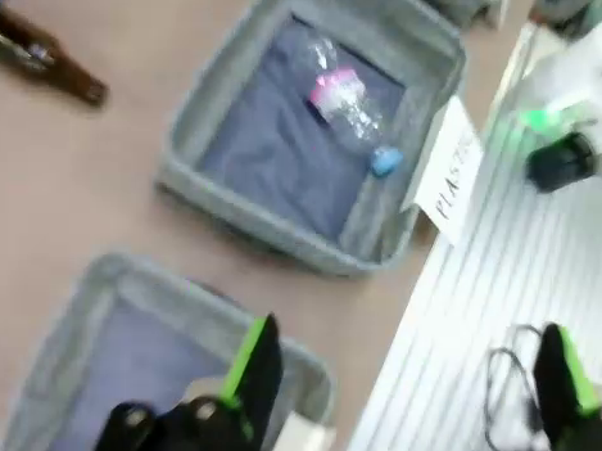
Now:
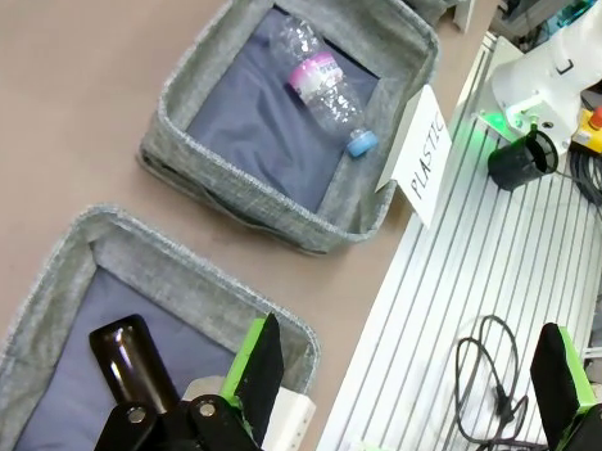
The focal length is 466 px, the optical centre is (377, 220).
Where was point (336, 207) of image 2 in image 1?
[359, 229]
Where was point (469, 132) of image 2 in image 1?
[506, 133]
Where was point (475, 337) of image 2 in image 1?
[508, 347]
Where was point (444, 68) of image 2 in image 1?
[476, 72]
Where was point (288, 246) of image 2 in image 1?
[309, 271]
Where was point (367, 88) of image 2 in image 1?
[393, 98]
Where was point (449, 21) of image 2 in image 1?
[482, 19]
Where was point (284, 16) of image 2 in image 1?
[303, 27]
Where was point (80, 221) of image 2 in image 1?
[94, 265]
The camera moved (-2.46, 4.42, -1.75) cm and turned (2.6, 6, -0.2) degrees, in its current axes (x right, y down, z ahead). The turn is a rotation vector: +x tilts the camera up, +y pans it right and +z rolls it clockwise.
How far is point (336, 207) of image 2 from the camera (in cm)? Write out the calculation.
Match in image 1: (359, 229)
Lens distortion: small
With the camera's turn undone = (359, 229) rotated by (-2.6, -6, 0.2) degrees = (310, 250)
Shift in y = 250 - 207 = 43 px
Pixels from centre = 250 - 220 = 30 px
Depth = (focal length · move down - pixels from centre · move ahead) / shift = (466 · 4.42 - 30 · (-1.75)) / 43 = (2059.72 - (-52.5)) / 43 = 2112.22 / 43 = 49.1 cm
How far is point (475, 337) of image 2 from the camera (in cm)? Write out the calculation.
Match in image 1: (508, 347)
Lens distortion: too large to triangulate
Depth ≈ 72.1 cm
